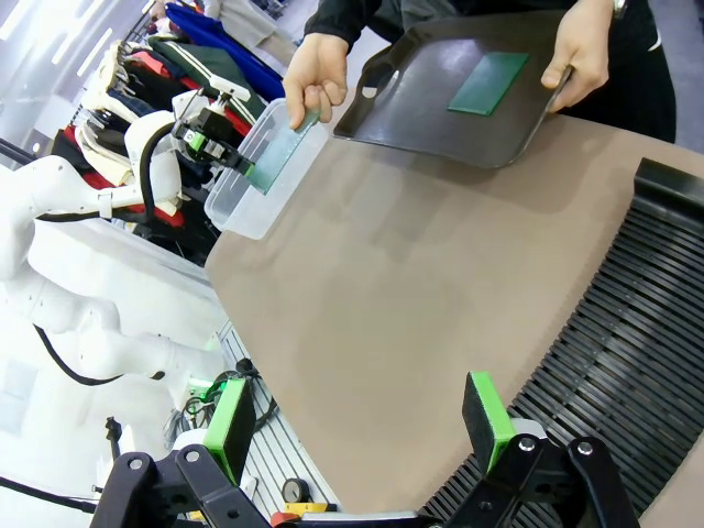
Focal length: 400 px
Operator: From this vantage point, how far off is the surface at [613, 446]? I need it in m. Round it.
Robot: Somewhere near 0.27 meters.
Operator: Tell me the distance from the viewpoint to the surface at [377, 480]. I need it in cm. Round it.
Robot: The surface at [377, 480] sits about 45 centimeters away.
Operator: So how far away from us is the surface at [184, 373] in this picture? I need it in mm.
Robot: Maybe 927 millimeters.
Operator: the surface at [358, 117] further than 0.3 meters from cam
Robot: Yes.
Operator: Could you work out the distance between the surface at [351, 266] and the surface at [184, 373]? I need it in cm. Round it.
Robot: About 58 centimeters apart.
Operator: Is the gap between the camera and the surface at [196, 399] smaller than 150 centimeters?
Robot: Yes.
